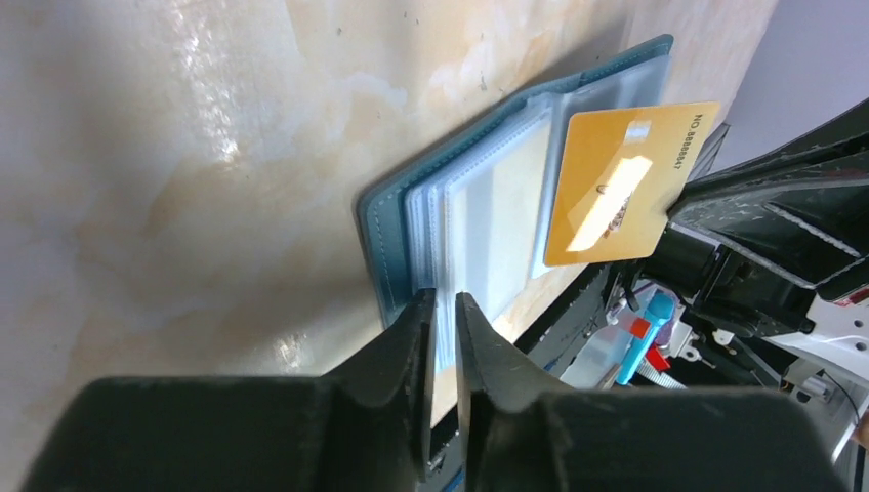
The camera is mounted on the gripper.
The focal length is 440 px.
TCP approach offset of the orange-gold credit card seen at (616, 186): 53 mm
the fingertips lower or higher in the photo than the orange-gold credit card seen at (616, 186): lower
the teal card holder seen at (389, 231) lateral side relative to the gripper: left
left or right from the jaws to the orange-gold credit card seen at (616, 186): right
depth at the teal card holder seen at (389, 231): 124 mm
